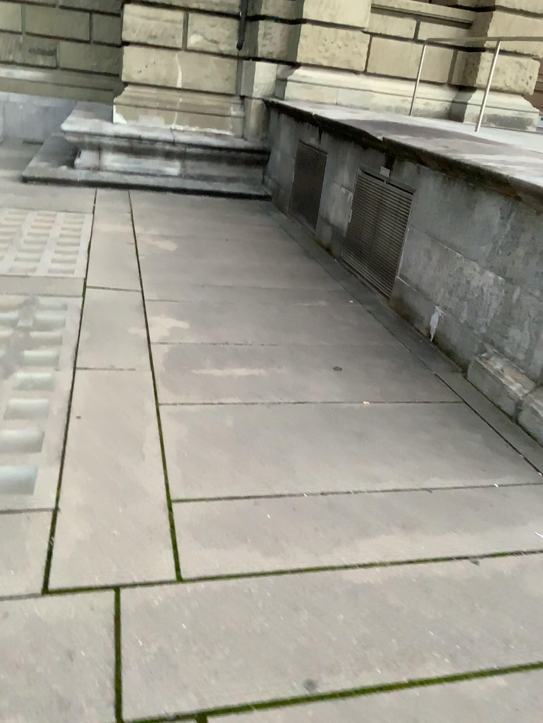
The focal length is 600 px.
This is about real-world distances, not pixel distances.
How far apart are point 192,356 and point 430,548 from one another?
5.81 ft

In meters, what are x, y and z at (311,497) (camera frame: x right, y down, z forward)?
(0.16, 0.57, 2.38)

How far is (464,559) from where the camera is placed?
7.03 feet

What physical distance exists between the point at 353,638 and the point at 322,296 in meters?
3.32

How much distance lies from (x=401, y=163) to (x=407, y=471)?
2790mm

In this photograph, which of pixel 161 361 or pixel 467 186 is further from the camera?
pixel 467 186

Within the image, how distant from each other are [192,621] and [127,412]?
1231 mm

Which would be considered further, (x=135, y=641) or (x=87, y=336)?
(x=87, y=336)

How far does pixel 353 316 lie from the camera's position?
445cm

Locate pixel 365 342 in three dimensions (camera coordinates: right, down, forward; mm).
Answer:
(628, -79, 3988)

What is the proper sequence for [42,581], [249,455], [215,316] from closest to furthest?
[42,581] → [249,455] → [215,316]

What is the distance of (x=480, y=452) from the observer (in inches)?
112

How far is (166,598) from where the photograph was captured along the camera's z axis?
5.96ft

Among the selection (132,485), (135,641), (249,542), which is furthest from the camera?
(132,485)

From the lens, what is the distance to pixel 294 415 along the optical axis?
295 cm

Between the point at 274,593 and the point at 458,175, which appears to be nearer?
the point at 274,593

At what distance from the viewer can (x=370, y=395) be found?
3.24 meters

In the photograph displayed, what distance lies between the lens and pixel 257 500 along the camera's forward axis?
2.32 metres

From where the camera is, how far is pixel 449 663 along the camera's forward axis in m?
1.73

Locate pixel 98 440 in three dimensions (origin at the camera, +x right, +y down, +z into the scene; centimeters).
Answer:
(-73, 37, 255)

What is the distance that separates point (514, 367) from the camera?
10.9 ft

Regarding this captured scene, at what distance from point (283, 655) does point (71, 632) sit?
1.96 feet

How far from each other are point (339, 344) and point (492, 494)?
1.58m
